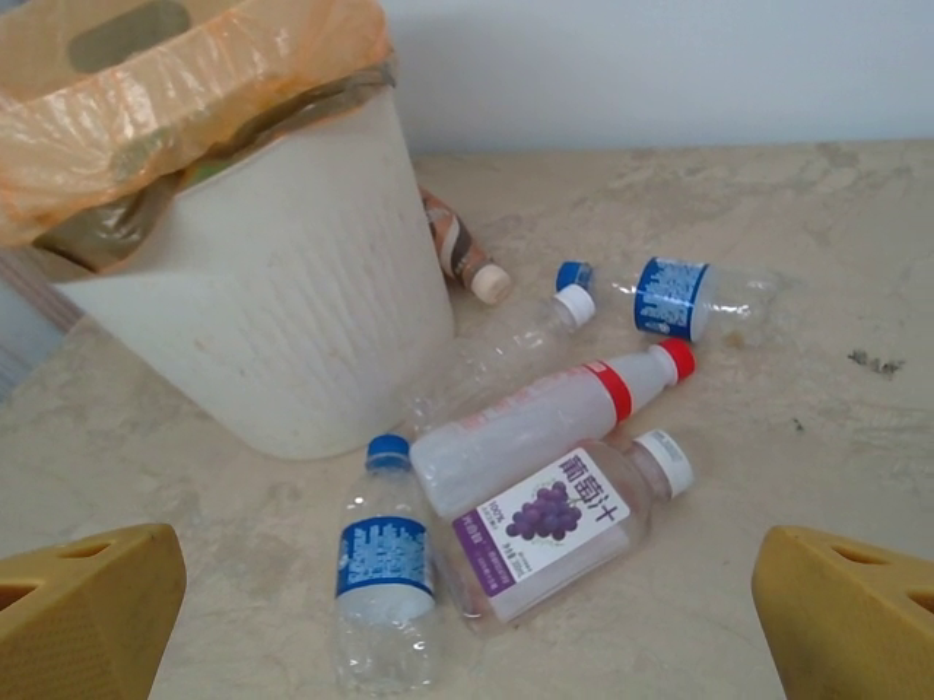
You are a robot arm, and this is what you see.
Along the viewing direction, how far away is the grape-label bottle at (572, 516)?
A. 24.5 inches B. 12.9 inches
B.
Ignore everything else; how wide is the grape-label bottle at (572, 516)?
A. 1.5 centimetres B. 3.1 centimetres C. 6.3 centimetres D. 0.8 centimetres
C.
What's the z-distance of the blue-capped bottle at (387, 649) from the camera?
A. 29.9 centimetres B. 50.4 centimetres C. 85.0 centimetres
A.
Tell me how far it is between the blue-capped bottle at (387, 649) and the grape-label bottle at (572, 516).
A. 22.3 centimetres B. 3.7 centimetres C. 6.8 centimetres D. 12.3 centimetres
D.
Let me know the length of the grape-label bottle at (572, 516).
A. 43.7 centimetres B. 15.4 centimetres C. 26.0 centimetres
B.
